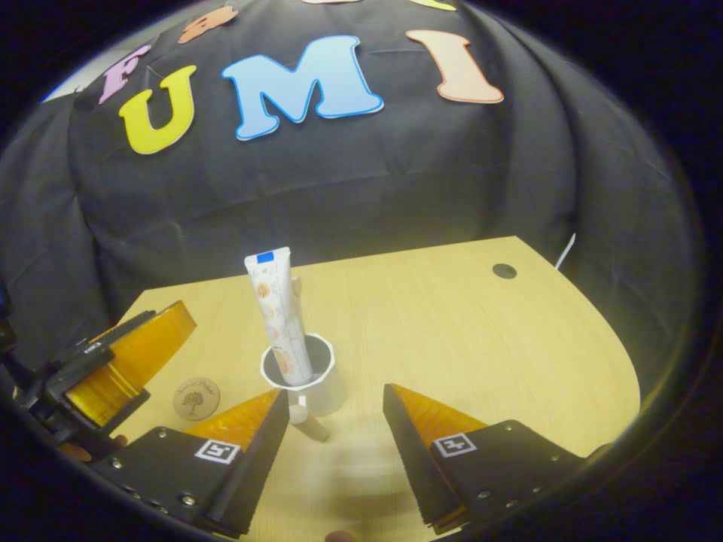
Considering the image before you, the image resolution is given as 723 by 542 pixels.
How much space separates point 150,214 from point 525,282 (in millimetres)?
988

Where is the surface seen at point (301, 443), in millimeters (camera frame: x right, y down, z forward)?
(-59, 218, 200)

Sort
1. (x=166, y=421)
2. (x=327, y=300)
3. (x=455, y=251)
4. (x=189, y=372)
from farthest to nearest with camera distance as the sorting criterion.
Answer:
1. (x=455, y=251)
2. (x=327, y=300)
3. (x=189, y=372)
4. (x=166, y=421)

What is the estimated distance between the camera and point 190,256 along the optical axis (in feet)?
1.947

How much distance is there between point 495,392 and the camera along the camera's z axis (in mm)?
227

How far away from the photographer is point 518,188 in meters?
0.495

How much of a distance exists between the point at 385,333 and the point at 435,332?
75mm

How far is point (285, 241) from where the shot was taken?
587 millimetres

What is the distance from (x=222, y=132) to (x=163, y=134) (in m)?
0.212

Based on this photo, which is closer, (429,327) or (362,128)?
(429,327)

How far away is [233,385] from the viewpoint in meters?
0.274

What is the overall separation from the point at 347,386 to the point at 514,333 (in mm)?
258

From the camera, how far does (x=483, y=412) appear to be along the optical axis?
20.7 cm

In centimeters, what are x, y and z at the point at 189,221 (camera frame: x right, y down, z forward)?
(-47.3, -16.3, 54.0)

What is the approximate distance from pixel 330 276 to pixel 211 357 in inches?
11.80

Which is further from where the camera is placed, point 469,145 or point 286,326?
point 469,145

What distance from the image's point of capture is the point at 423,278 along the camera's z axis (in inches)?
18.16

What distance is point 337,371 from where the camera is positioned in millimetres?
213

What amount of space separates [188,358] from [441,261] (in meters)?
0.543

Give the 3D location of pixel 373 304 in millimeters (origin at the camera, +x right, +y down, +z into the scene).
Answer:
(22, 65, 413)

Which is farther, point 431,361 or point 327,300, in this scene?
point 327,300

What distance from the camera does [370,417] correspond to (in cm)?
22.8

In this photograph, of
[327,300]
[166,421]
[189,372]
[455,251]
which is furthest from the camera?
[455,251]
